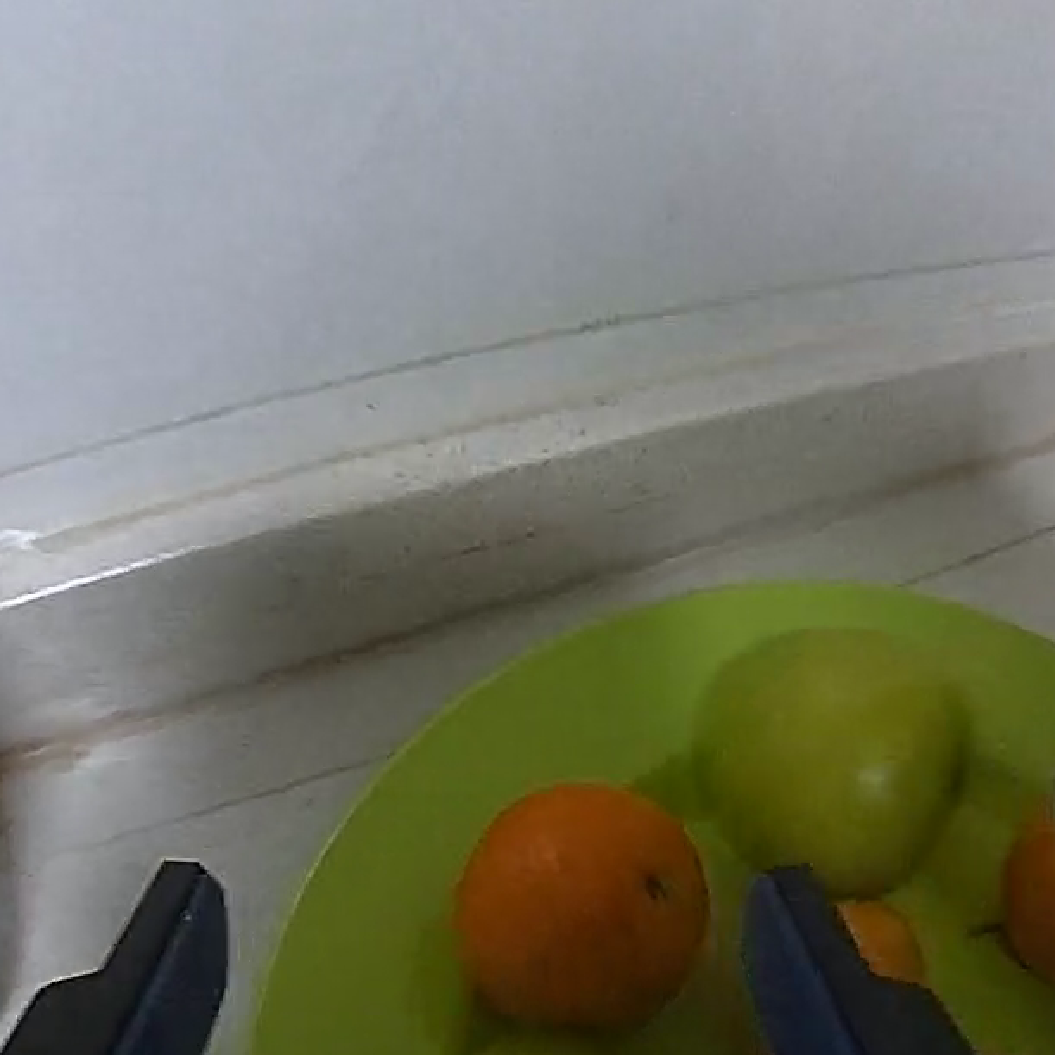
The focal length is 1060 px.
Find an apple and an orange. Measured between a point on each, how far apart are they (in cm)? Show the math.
Apple: pixel (827, 731), depth ~ 17.3 cm
Orange: pixel (579, 909), depth ~ 15.6 cm
Offset in the image plane ~ 5.0 cm
Depth offset = 17.3 - 15.6 = 1.7 cm
Straight-line distance = sqrt(offset in the image plane**2 + depth offset**2) = sqrt(5.0**2 + 1.7**2) = 5.3 cm
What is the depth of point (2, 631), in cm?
19.6
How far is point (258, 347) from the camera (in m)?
0.191
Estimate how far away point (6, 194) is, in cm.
14.9
